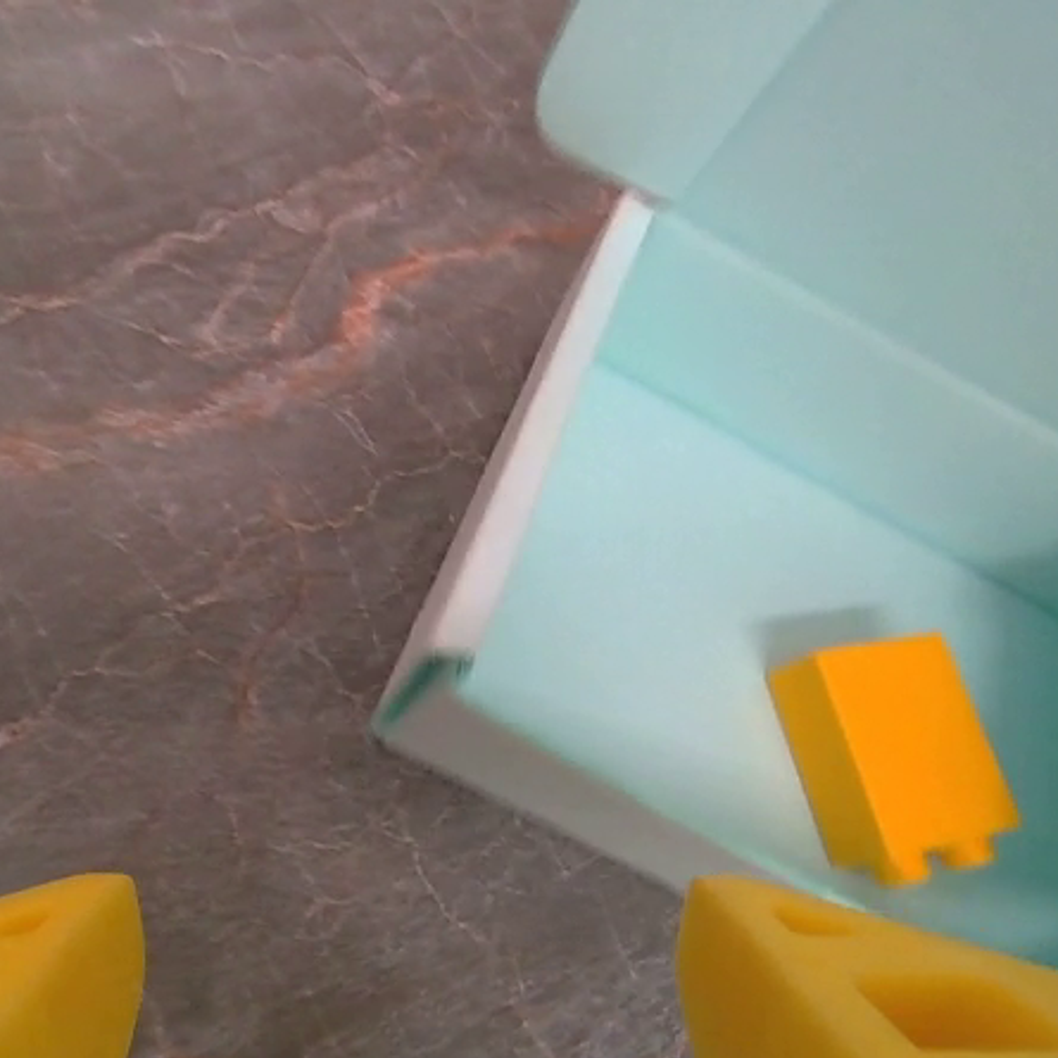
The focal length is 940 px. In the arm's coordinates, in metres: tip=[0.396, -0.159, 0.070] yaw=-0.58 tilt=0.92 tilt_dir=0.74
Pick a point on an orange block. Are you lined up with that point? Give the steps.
Orange block: at (890, 757)
Spot straight below the gripper: (297, 948)
Error right in the image ≈ 0.106 m
Error up in the image ≈ 0.032 m
Image right, in the arm's axes = (cos(yaw), sin(yaw)) = (cos(-0.58), sin(-0.58)) = (0.836, -0.548)
Image up, in the arm's axes = (-sin(yaw), cos(yaw)) = (0.548, 0.836)
Move = error right * image right + error up * image up = 0.106 * (0.836, -0.548) + 0.032 * (0.548, 0.836) = (0.106, -0.031) m
New position = tip + move = (0.396, -0.159) + (0.106, -0.031) = (0.502, -0.190) m
Length of the move = sqrt(0.106^2 + (-0.031)^2) = 0.110 m
Lined up (within 0.02 m)? 0.110 >= 0.02, so no
